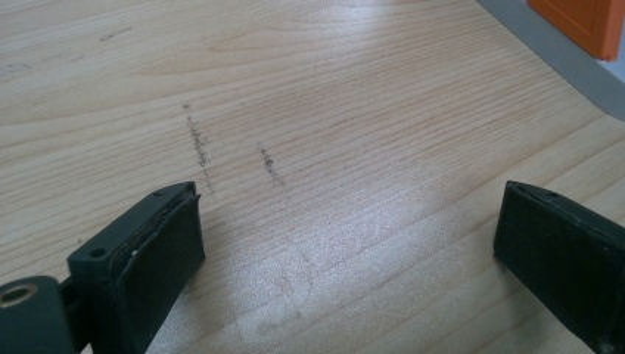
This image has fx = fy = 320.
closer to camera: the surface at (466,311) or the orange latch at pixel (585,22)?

the surface at (466,311)

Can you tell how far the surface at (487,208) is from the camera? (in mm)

103 millimetres

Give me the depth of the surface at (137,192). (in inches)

4.3 inches

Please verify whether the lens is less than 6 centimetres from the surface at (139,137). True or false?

false

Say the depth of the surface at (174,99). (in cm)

12.6 centimetres

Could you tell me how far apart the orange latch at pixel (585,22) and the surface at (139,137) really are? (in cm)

16.7 centimetres

